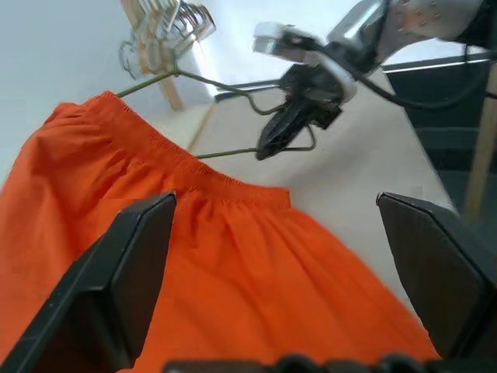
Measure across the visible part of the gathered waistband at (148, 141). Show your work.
Real span ≈ 18.4 cm
Edges: (83, 106), (253, 200)
Apparent span = √((253 - 83)² + (200 - 106)²) = 194 px
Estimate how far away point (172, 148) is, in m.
0.266
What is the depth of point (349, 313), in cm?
24.6
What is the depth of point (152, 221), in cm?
8.0
